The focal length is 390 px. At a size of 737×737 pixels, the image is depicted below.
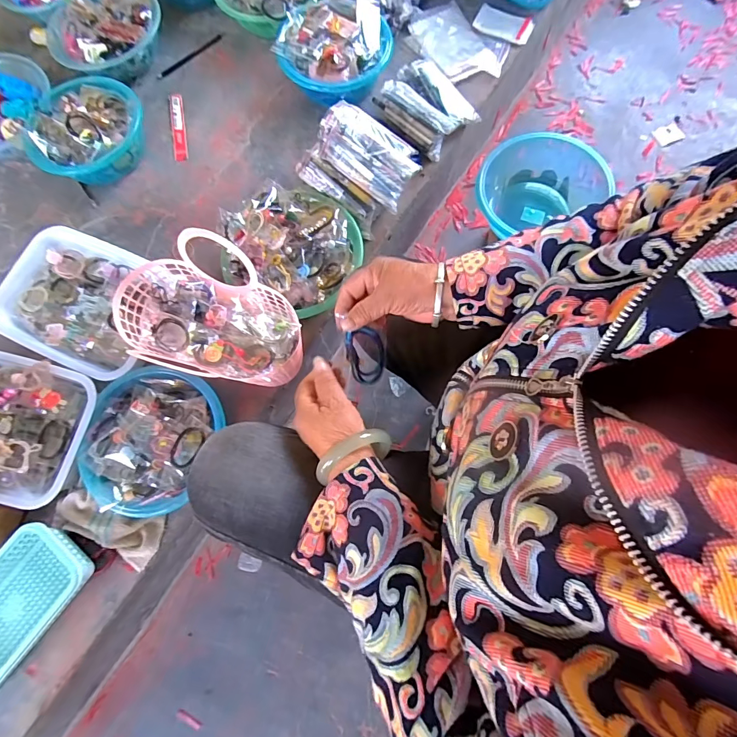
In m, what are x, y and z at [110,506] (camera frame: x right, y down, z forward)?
(-0.375, 0.200, 0.574)

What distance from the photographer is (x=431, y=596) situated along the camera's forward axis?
0.29 meters

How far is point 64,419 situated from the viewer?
2.019ft

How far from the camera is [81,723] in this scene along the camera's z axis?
2.375ft

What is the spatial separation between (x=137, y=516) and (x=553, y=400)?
601 millimetres

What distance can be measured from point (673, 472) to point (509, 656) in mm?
113

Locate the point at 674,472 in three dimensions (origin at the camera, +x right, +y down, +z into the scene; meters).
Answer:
(0.097, 0.033, 0.125)

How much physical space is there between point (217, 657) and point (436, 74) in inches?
48.29

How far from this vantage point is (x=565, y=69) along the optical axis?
3.565ft

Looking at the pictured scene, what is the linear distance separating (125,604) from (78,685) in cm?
17.7

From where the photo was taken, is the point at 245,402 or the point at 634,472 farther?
the point at 245,402

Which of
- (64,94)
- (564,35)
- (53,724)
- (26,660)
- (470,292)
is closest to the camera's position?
(470,292)

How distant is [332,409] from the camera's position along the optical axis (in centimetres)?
36.6

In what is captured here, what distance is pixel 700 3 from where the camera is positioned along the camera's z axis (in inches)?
44.85

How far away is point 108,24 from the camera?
2.684ft

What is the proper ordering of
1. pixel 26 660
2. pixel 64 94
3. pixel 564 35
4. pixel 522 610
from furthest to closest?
pixel 564 35 → pixel 64 94 → pixel 26 660 → pixel 522 610

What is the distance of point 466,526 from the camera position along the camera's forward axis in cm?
23.1

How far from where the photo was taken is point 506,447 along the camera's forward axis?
0.753 ft

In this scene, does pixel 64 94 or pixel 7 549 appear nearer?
pixel 7 549

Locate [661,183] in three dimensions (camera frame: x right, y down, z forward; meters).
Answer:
(0.243, -0.154, 0.327)

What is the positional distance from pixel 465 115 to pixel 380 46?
0.23m

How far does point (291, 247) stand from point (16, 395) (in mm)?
489

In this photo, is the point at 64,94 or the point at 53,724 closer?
the point at 53,724
